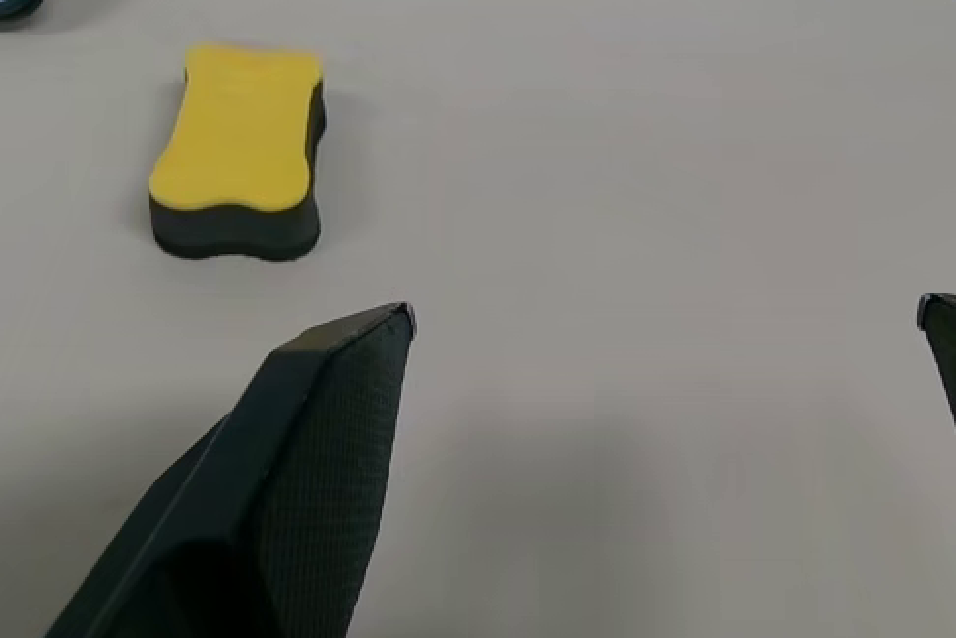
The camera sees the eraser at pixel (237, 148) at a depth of 7.3 in.
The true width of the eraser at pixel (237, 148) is 1.3 in.
